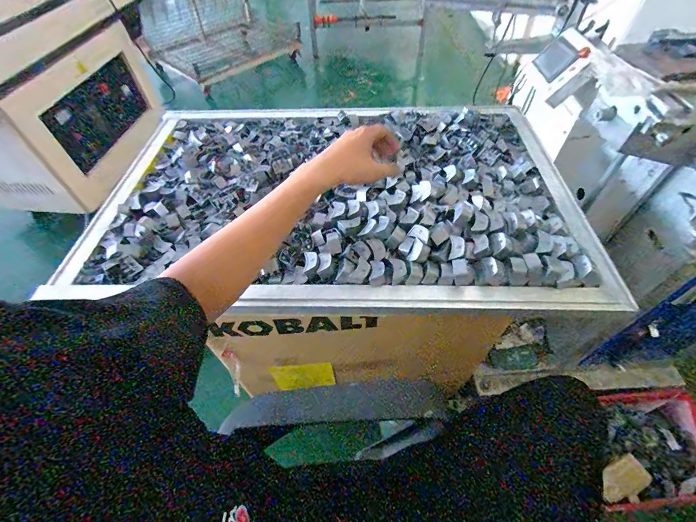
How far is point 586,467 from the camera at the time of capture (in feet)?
2.72

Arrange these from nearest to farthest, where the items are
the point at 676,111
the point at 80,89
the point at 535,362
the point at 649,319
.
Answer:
the point at 676,111, the point at 649,319, the point at 535,362, the point at 80,89

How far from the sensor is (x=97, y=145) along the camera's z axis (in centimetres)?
174.8

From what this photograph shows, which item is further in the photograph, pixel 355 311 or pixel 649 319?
pixel 649 319

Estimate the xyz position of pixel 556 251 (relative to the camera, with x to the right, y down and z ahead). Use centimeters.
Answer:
(30.4, -1.4, 48.7)

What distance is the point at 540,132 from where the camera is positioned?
1.07m

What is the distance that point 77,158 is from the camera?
5.611ft

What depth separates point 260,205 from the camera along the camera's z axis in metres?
0.42

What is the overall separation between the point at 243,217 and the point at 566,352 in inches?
36.54

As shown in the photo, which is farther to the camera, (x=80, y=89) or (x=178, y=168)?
(x=80, y=89)

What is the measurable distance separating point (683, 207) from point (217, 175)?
0.84 meters

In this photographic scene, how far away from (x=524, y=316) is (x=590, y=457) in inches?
14.58

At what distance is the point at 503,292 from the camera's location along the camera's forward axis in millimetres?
496

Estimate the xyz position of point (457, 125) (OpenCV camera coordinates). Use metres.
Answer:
(0.240, -0.297, 0.731)

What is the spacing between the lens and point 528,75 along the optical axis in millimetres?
1122

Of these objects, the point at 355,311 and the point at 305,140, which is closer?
the point at 355,311

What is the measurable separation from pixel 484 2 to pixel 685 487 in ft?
4.44

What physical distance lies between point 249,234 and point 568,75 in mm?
930

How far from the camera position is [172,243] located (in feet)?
1.86

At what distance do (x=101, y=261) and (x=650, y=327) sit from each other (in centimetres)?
110.7

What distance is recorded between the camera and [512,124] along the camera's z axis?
767mm

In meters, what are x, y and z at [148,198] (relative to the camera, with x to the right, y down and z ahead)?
(-0.378, -0.118, 0.634)

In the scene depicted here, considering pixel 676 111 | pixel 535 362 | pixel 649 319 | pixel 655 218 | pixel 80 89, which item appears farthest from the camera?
pixel 80 89
